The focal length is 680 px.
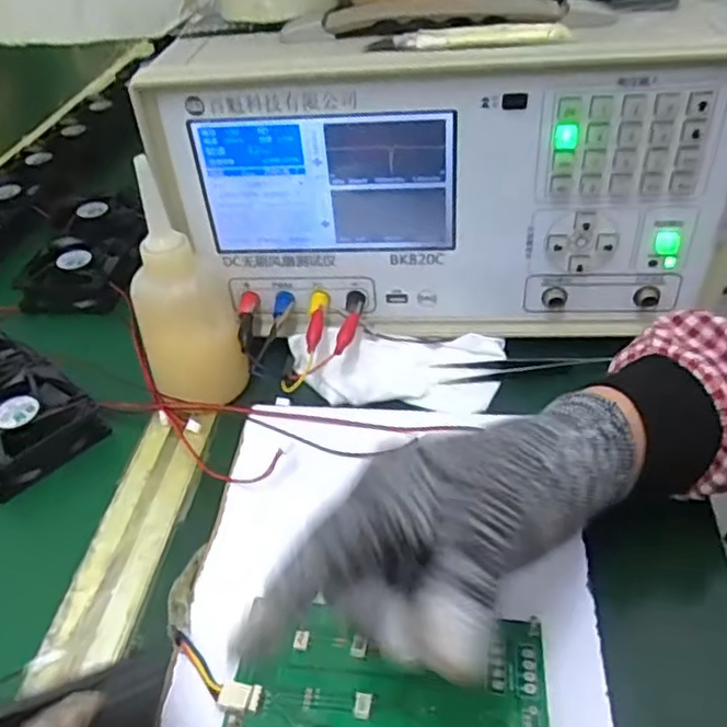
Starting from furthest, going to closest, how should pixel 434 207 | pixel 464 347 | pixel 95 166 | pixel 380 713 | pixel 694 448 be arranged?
1. pixel 95 166
2. pixel 464 347
3. pixel 434 207
4. pixel 694 448
5. pixel 380 713

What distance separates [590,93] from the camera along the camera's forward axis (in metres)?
0.37

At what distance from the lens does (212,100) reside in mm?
393

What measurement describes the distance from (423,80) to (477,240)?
14.7 cm

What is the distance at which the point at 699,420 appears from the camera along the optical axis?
352mm

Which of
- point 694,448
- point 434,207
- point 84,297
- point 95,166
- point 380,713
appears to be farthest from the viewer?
point 95,166

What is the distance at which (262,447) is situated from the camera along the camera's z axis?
405mm

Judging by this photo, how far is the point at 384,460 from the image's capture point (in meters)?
0.27

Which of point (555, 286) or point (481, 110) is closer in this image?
point (481, 110)

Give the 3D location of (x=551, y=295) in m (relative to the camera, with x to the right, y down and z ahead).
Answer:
(0.125, -0.046, 0.455)

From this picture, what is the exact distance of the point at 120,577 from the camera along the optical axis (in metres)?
0.37

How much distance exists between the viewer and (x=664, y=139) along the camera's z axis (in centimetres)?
37.9

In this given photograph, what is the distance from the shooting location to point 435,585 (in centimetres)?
23.2

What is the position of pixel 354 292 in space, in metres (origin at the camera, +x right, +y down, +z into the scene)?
(-0.006, -0.048, 0.468)

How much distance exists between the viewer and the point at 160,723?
0.29m

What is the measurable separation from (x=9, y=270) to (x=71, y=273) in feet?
0.20

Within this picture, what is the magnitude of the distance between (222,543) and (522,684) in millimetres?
163

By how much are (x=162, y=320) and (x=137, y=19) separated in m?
0.30

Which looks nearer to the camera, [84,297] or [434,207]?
[434,207]

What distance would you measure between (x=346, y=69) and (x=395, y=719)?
321 millimetres

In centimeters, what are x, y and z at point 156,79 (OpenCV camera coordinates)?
(-11.7, -16.0, 38.4)

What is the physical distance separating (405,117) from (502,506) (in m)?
0.24

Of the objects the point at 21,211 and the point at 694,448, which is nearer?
the point at 694,448
